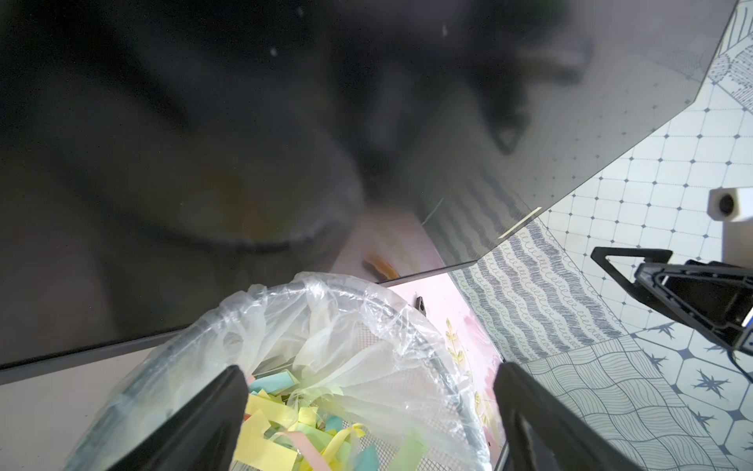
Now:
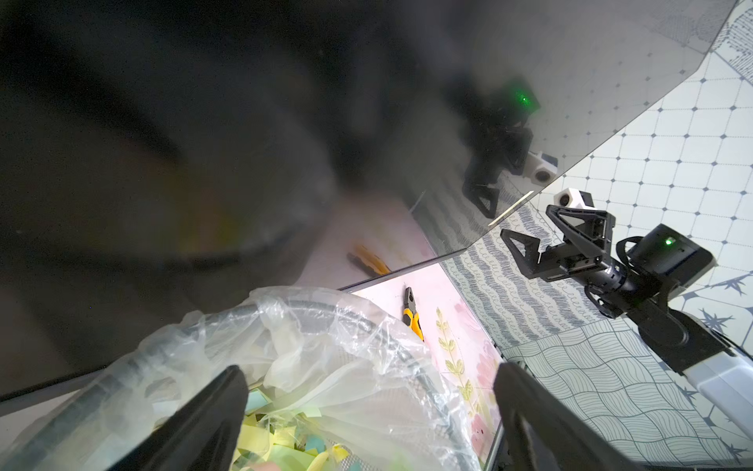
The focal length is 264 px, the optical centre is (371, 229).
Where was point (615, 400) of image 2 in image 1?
[626, 423]
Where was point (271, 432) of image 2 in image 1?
[297, 409]
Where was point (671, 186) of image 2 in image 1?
[678, 209]
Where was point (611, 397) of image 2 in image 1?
[622, 419]
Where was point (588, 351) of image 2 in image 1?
[598, 371]
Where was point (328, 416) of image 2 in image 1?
[349, 396]
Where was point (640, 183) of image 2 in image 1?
[648, 204]
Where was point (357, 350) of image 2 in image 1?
[380, 332]
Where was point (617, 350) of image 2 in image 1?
[628, 371]
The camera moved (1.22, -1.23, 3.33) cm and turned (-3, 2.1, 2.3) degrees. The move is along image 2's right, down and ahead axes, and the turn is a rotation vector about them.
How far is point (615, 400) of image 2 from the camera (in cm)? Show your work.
Match in image 1: (626, 423)
Lens distortion: small, but non-square pixels can throw off triangulation
Estimated depth ≈ 61.5 cm
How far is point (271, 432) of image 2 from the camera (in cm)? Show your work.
Match in image 1: (297, 409)
Lens distortion: small, but non-square pixels can throw off triangulation
Estimated depth ≈ 24.0 cm
